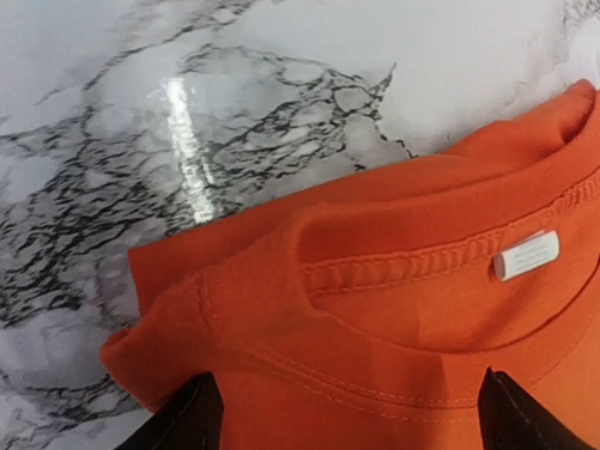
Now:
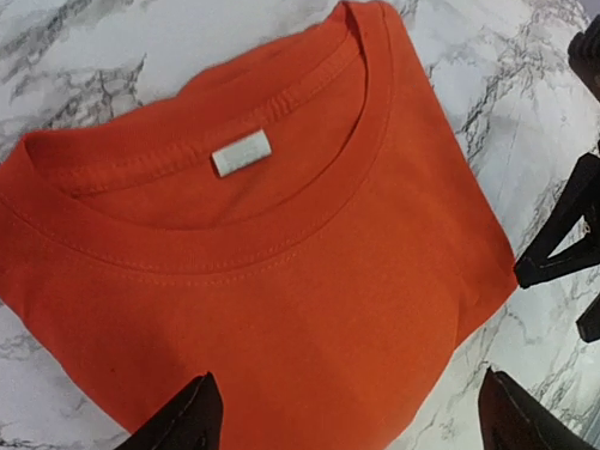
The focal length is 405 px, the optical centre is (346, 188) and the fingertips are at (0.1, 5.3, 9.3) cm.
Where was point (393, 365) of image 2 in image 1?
out of view
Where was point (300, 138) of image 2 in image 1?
[575, 241]
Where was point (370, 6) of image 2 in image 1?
out of view
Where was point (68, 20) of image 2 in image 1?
out of view
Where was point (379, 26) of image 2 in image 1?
out of view
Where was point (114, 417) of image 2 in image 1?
out of view
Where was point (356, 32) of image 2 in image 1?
out of view
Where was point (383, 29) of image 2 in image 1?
out of view
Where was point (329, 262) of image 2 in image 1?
[568, 390]
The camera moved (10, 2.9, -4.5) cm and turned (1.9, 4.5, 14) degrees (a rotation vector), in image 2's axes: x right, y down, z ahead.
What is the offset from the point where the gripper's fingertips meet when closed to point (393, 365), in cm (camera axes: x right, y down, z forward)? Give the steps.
Same point in image 1: out of view, so can't triangulate
Estimated depth ≈ 17.9 cm
Right of the camera ≈ 2.2 cm
Down from the camera ≈ 8.4 cm
Offset = (right, down, depth) - fingertips = (2.2, 8.4, 17.9) - (0.1, 5.3, 9.3) = (2.1, 3.1, 8.6) cm
Between the fingers? no
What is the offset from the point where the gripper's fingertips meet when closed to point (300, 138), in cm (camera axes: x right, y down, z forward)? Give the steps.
Same point in image 1: (575, 241)
Lens distortion: too large to triangulate
Estimated depth ≈ 18.9 cm
Right of the camera = (x - centre x) * depth / focal length = (300 - 346) * 18.9 / 405 = -2.1 cm
Down from the camera = (y - centre y) * depth / focal length = (138 - 188) * 18.9 / 405 = -2.3 cm
Offset = (right, down, depth) - fingertips = (-2.1, -2.3, 18.9) - (0.1, 5.3, 9.3) = (-2.2, -7.6, 9.6) cm
Between the fingers? no
